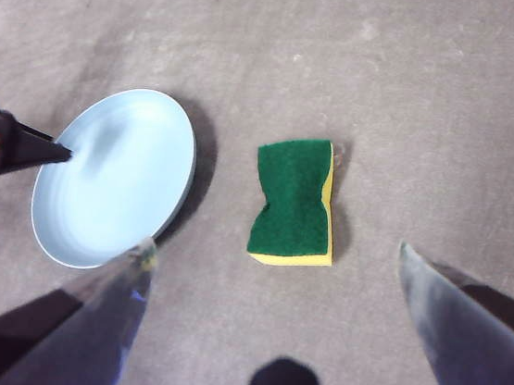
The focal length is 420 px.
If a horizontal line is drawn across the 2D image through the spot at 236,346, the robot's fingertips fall above it.
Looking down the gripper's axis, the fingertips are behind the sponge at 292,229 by 17.1cm.
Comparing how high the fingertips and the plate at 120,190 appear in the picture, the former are lower.
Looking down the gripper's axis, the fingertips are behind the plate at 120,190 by 29.1cm.
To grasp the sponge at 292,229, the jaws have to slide right.
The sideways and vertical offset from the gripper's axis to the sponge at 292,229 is 1.2cm right and 8.8cm down.
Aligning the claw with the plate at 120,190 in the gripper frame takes 16.5cm left and 10.7cm down.
